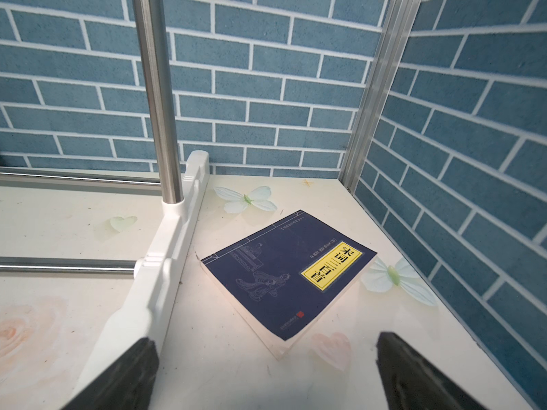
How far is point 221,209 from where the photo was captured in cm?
36.8

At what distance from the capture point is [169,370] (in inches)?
6.91

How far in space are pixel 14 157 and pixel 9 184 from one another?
110mm

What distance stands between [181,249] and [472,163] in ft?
1.26

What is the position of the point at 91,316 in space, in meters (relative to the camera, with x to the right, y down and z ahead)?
(-0.170, 0.097, 0.202)

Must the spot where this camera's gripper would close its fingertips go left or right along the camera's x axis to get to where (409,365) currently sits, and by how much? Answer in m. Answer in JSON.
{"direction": "right", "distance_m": 0.047}

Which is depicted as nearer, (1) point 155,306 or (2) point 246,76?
(1) point 155,306

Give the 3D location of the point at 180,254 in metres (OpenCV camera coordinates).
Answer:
(-0.101, 0.050, 0.242)

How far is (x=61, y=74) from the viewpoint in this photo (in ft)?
1.19

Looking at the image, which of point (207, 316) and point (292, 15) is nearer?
point (207, 316)

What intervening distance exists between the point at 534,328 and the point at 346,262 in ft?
0.63

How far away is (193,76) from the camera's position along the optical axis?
39.6cm

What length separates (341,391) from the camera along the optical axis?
0.608ft

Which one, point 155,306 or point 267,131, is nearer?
point 155,306

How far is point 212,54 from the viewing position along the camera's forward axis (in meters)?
0.39

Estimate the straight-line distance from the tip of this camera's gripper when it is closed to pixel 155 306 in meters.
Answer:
0.13

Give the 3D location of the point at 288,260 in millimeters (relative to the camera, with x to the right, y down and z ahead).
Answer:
(17, 65, 287)

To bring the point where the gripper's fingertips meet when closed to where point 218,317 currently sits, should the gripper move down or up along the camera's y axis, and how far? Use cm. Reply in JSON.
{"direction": "down", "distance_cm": 4.9}

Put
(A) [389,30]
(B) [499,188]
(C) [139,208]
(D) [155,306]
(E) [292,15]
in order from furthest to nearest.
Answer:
(A) [389,30] > (E) [292,15] > (C) [139,208] > (B) [499,188] > (D) [155,306]

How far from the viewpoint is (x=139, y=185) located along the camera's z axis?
0.35m

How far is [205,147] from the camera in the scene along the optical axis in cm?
46.0

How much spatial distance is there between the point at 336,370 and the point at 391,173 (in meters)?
0.36

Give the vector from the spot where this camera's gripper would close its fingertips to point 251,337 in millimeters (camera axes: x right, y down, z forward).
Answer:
(-16, 61, 115)

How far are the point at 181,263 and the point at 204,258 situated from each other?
3.2 cm

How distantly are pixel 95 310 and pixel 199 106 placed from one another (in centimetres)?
33.9

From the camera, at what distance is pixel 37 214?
30.2 cm

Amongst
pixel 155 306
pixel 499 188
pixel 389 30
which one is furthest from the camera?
pixel 389 30
